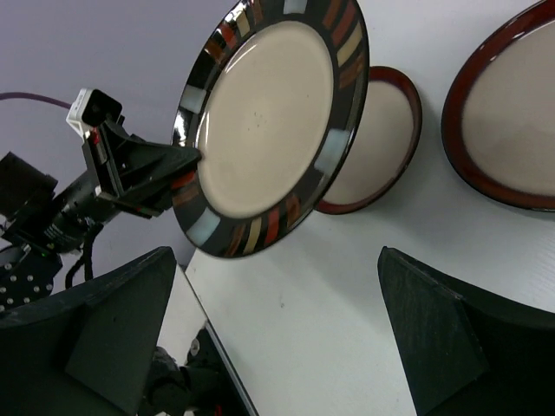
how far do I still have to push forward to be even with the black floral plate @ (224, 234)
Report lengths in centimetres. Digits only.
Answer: 7
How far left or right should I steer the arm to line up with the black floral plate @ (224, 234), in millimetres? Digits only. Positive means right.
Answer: -39
